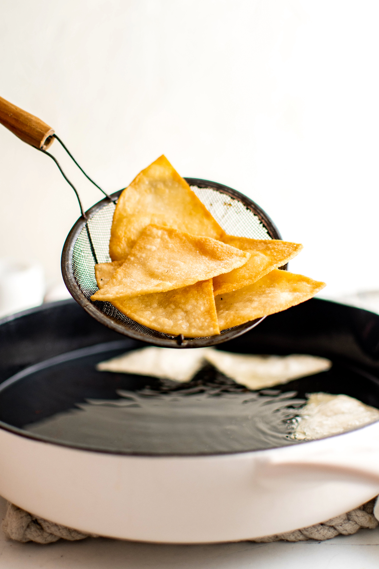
(1) How broad is the wire mesh strainer at x=99, y=236?
A. 15.0 cm
B. 29.2 cm
Solution: A
(2) For a two-finger grasp, how wide is the metal rim of strainer at x=140, y=334?
A. 13.2 cm
B. 9.0 cm
C. 19.4 cm
D. 6.1 cm
Solution: A
(3) What's your best estimate of how long the triangular tortilla chip at x=169, y=264 is?
A. 4.1 cm
B. 6.4 cm
C. 9.9 cm
D. 2.6 cm
Solution: C
(4) From this vantage point, how far off is the metal rim of strainer at x=140, y=334?
A. 36.7 cm
B. 52.4 cm
Solution: A
